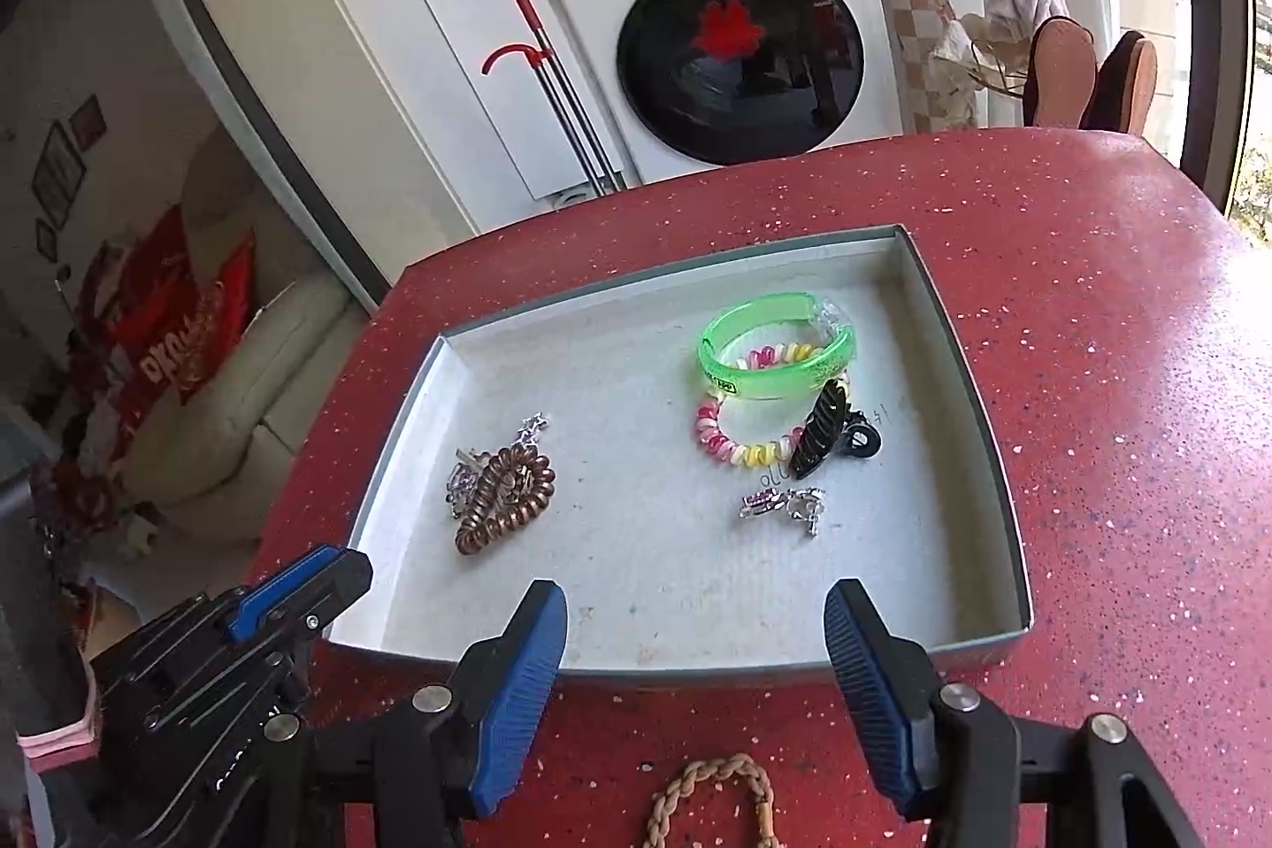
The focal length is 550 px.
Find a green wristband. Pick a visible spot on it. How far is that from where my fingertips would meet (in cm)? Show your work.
Where the fingertips would meet: at (697, 604), depth ≈ 12.9 cm
Green wristband: at (788, 380), depth ≈ 22.3 cm
Forward = object depth - fingertip depth = 22.3 - 12.9 = 9.4 cm
Right of the fingertips ≈ 3.9 cm
Down from the fingertips ≈ -6.7 cm
Straight-line distance = √(forward² + right² + down²) = √(9.4² + 3.9² + (-6.7)²) = 12.2 cm
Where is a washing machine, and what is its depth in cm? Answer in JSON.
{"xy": [724, 11], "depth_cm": 78.6}
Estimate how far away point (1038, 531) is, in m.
0.177
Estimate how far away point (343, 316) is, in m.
1.024
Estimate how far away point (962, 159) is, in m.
0.333
